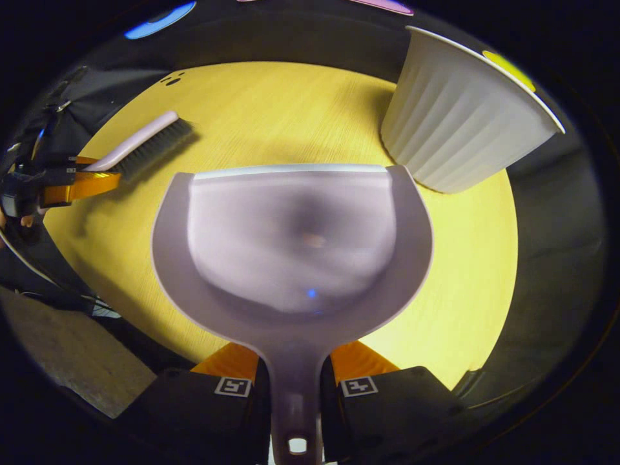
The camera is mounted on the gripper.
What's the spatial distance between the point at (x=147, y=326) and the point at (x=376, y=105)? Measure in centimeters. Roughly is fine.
52 centimeters
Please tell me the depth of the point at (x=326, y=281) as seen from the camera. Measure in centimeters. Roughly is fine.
16 centimeters
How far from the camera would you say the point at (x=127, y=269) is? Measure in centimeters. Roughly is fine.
18 centimeters
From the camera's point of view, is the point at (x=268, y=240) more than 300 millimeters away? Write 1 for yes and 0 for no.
0
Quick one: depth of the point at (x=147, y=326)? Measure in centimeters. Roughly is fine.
16 centimeters
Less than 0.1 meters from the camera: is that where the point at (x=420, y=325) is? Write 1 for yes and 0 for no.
0
